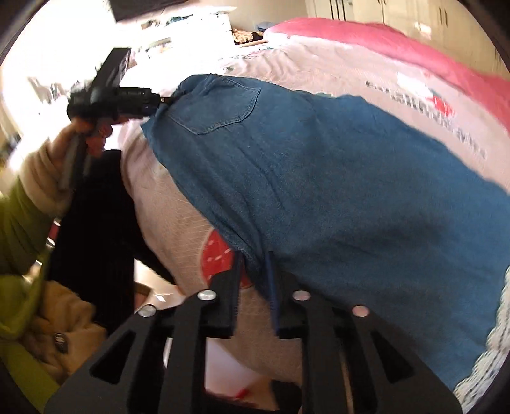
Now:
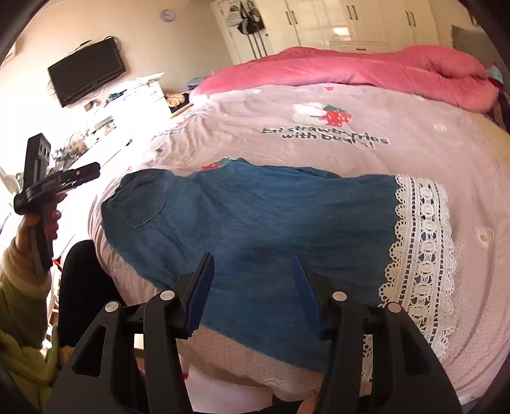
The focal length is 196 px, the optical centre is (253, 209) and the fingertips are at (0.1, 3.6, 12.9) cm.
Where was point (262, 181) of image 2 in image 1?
[393, 134]
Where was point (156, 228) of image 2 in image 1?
[233, 142]
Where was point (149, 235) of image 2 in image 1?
[219, 150]
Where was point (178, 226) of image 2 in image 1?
[271, 148]
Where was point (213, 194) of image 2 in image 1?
[329, 124]
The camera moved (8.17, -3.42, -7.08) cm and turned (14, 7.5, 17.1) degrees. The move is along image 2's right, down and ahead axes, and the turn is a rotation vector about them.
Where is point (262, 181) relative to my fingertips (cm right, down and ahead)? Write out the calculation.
In image 1: (393, 134)
Lens distortion: too large to triangulate
Estimated depth ≈ 24.6 cm
Right of the camera = (x - centre x) · depth / focal length = (262 - 253) · 24.6 / 196 = 1.1 cm
Down from the camera = (y - centre y) · depth / focal length = (181 - 209) · 24.6 / 196 = -3.5 cm
From the fingertips = (right, down, depth) - fingertips = (1.1, -3.5, 24.6) - (0.1, 3.6, 12.9) = (1.0, -7.1, 11.7) cm
Would closing now pinch that exact spot? no
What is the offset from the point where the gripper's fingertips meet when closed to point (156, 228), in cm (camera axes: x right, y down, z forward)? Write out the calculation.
In image 1: (233, 142)
Lens distortion: too large to triangulate
Estimated depth ≈ 24.7 cm
Right of the camera ≈ -13.4 cm
Down from the camera ≈ 2.6 cm
From the fingertips = (right, down, depth) - fingertips = (-13.4, 2.6, 24.7) - (0.1, 3.6, 12.9) = (-13.5, -1.0, 11.8) cm
Would closing now pinch that exact spot? no
